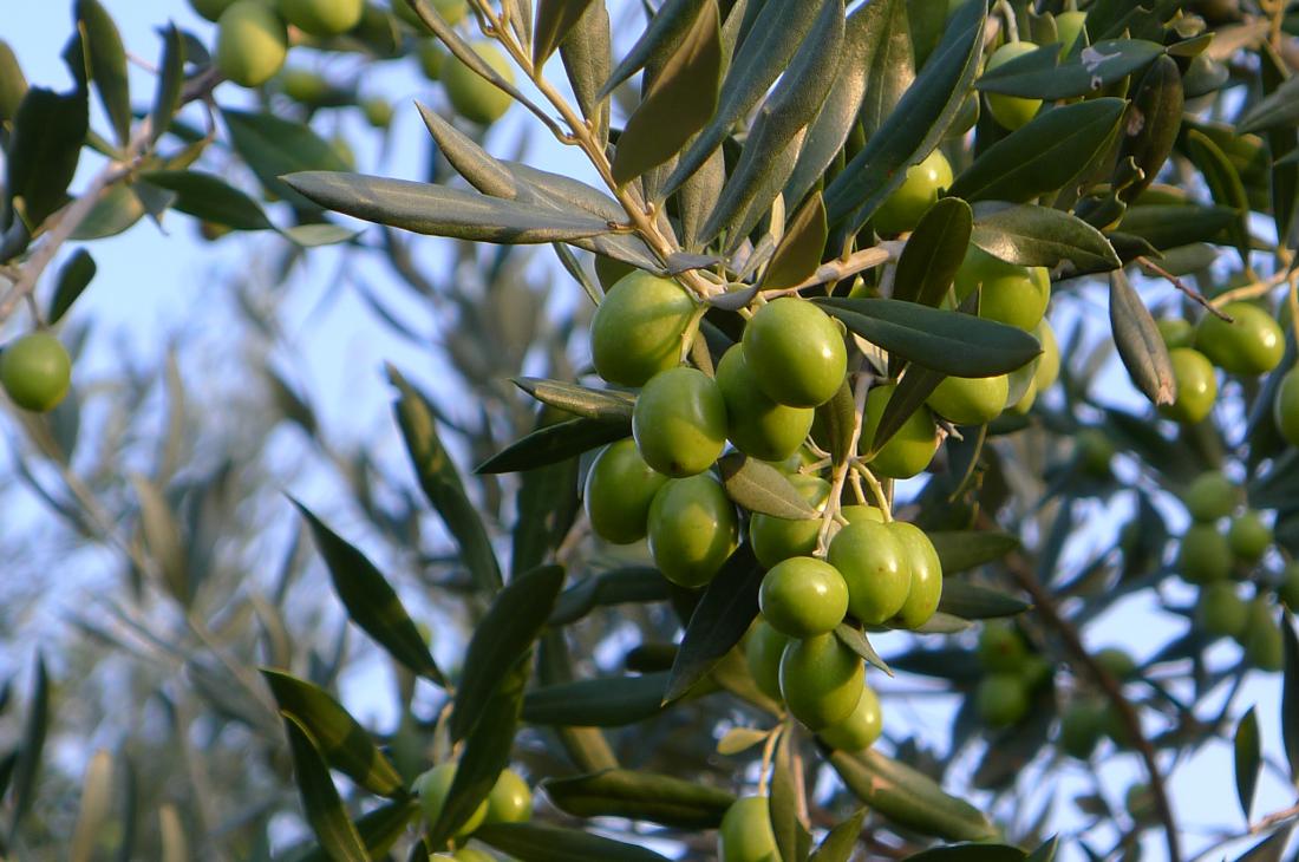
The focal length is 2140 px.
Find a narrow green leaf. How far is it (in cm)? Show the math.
Pixel: (444, 483)
Opposite edges: (390, 366), (494, 589)
Apparent span = sqrt((494 - 390)^2 + (589 - 366)^2) = 246 px
Physical span: about 6.0 cm
Distance = focal length * physical span / apparent span = 2140 * 6.0 / 246 = 52.2 cm
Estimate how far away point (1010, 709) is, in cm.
66.5
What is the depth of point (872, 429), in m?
0.397
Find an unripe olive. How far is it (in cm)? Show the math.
Pixel: (691, 530)
Opposite edges: (686, 586), (698, 475)
Apparent span = sqrt((698 - 686)^2 + (586 - 475)^2) = 112 px
Physical span: about 2.0 cm
Distance = focal length * physical span / apparent span = 2140 * 2.0 / 112 = 38.2 cm
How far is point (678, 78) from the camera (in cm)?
34.4
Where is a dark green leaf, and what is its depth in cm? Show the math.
Pixel: (441, 210)
Opposite edges: (285, 180), (607, 232)
Apparent span = sqrt((607 - 285)^2 + (232 - 180)^2) = 326 px
Physical span: about 5.3 cm
Distance = focal length * physical span / apparent span = 2140 * 5.3 / 326 = 34.8 cm
